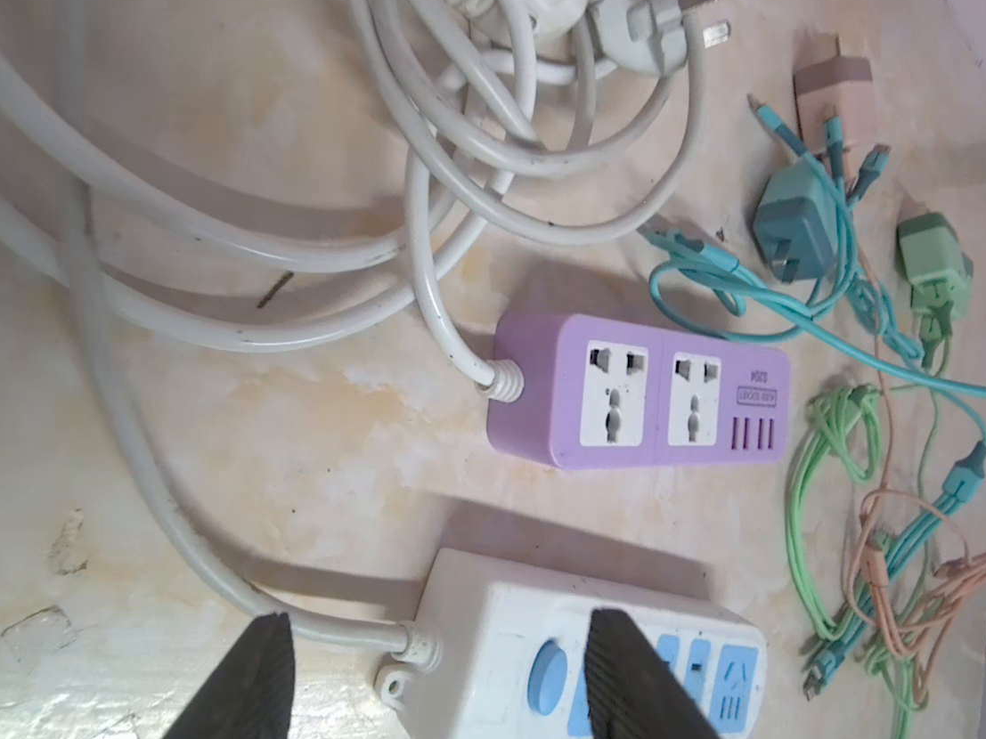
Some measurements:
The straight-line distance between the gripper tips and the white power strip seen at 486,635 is 93 millimetres.
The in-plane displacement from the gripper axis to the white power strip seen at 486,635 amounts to 17 millimetres right and 72 millimetres down.
